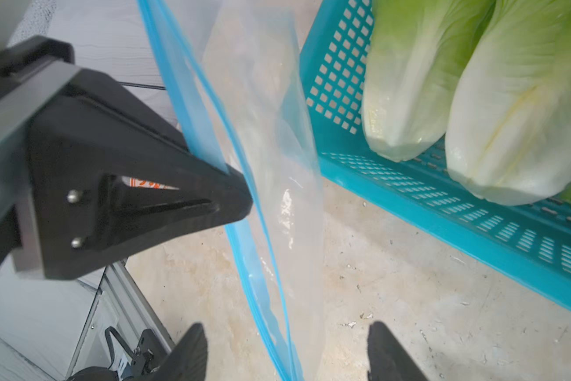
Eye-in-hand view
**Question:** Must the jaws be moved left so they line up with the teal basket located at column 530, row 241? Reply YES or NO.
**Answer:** NO

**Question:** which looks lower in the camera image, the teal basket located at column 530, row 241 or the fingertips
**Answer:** In the camera image, the fingertips appear lower than the teal basket located at column 530, row 241.

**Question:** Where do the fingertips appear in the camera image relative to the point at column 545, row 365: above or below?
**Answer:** In the camera image, the fingertips are above the point at column 545, row 365.

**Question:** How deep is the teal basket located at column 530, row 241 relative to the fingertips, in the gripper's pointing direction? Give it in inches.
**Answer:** The teal basket located at column 530, row 241 lies ahead of the gripper tips, along the gripper axis, by 3.0 inches.

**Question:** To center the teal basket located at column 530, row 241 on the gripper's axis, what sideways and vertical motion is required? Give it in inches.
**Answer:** To line the gripper up with the teal basket located at column 530, row 241 in its own frame, it should move 5.7 inches right and 1.3 inches down.

